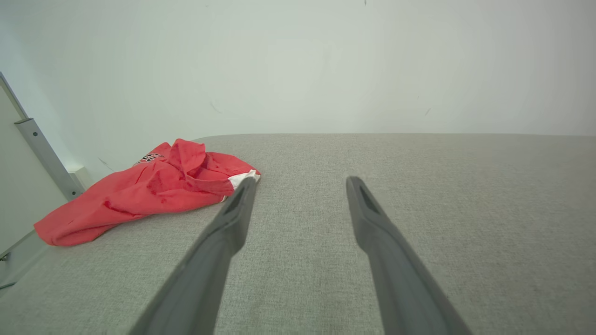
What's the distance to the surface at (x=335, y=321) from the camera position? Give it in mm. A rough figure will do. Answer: 168mm
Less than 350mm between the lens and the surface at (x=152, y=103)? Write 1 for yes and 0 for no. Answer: 0
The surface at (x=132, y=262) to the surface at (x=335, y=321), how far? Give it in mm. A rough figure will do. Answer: 202mm
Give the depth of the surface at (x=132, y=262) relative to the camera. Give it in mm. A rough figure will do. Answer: 221mm
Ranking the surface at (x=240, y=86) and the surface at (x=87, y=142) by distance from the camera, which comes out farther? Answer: The surface at (x=87, y=142)
